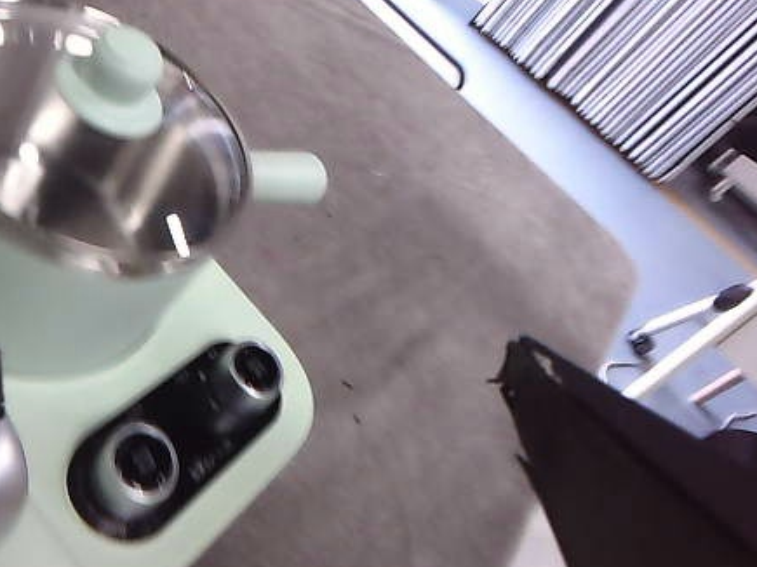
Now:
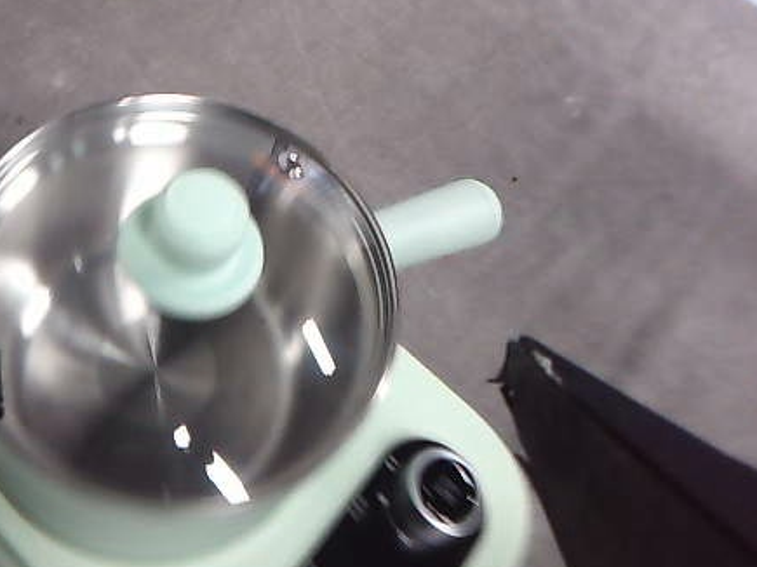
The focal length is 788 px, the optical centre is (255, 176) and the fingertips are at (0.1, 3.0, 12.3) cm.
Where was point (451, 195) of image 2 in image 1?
[291, 159]
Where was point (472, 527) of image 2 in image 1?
[273, 397]
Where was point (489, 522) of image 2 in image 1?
[282, 405]
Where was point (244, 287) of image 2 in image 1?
[146, 125]
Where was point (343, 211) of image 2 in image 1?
[217, 124]
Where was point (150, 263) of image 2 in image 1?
[81, 88]
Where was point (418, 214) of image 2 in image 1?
[265, 164]
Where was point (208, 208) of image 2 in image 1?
[136, 52]
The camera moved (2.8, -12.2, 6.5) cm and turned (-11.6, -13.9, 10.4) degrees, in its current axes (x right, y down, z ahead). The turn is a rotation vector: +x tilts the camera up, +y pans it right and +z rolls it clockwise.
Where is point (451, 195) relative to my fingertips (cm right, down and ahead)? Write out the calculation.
Same point in image 1: (291, 159)
Lens distortion: small
With the camera's turn undone = (291, 159) rotated by (11.6, 13.9, -10.4) degrees = (473, -33)
Disparity in y = -33 - 195 = -228 px
Pixels from centre = -33 - 176 = -209 px
Depth = (focal length * move down - pixels from centre * move ahead) / disparity = (788 * (-12.2) - (-209) * 6.5) / (-228) = (-9613.6 - (-1358.5)) / (-228) = -8255.1 / (-228) = 36.2 cm
Right of the camera = (x - centre x) * depth / focal length = (451 - 255) * 36.2 / 788 = 9.0 cm
Down from the camera = (y - centre y) * depth / focal length = (195 - 176) * 36.2 / 788 = 0.9 cm
From the fingertips = (right, down, depth) - fingertips = (9.0, 0.9, 36.2) - (0.1, 3.0, 12.3) = (8.9, -2.1, 23.9) cm
Would closing now pinch that exact spot? no
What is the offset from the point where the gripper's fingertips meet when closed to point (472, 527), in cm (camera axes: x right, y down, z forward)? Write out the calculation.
Same point in image 1: (273, 397)
Lens distortion: small
With the camera's turn undone = (273, 397) rotated by (11.6, 13.9, -10.4) degrees = (491, 213)
Disparity in y = 213 - 527 = -314 px
Pixels from centre = 213 - 176 = 37 px
Depth = (focal length * move down - pixels from centre * move ahead) / disparity = (788 * (-12.2) - 37 * 6.5) / (-314) = (-9613.6 - 240.5) / (-314) = -9854.1 / (-314) = 31.4 cm
Right of the camera = (x - centre x) * depth / focal length = (472 - 255) * 31.4 / 788 = 8.6 cm
Down from the camera = (y - centre y) * depth / focal length = (527 - 176) * 31.4 / 788 = 14.0 cm
From the fingertips = (right, down, depth) - fingertips = (8.6, 14.0, 31.4) - (0.1, 3.0, 12.3) = (8.5, 11.0, 19.1) cm
Would closing now pinch that exact spot? no
